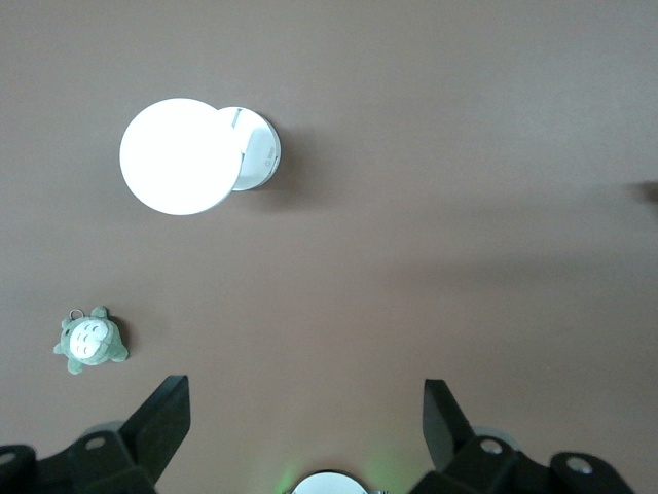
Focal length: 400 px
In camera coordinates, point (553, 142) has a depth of 0.58 metres.
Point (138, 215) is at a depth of 0.63 metres.
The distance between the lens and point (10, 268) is 0.66 metres.
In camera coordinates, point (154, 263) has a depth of 0.65 metres.
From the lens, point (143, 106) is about 0.60 metres away.
